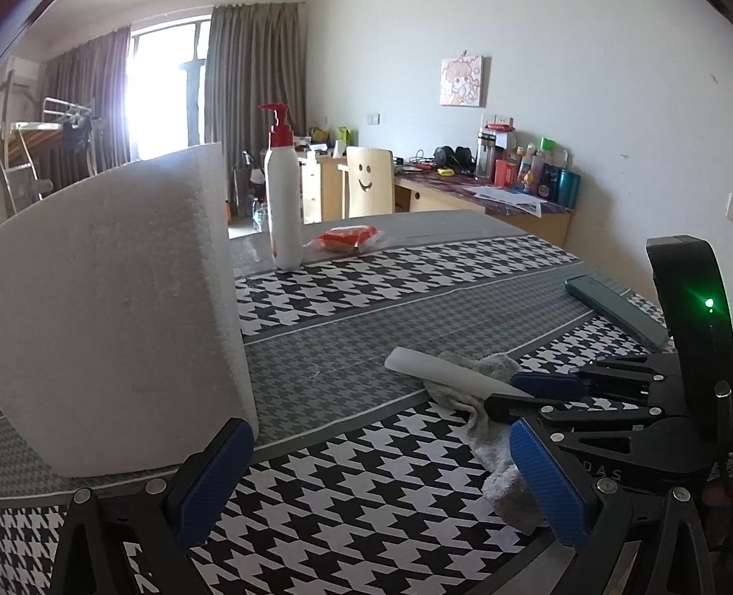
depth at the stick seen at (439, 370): 20.2 centimeters
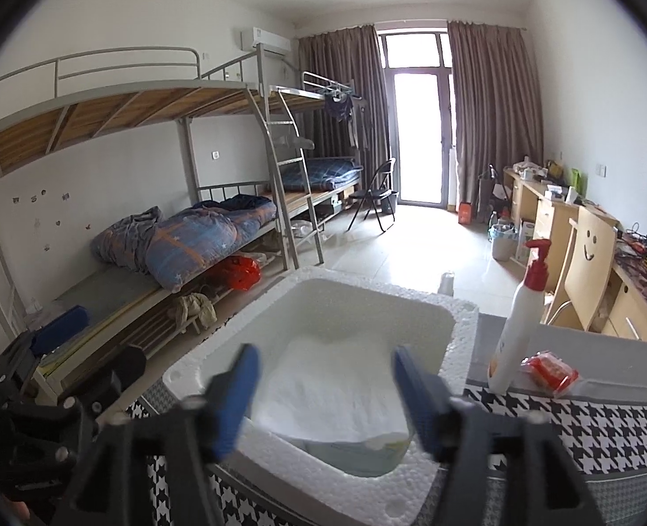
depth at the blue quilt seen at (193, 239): 121.9 centimeters
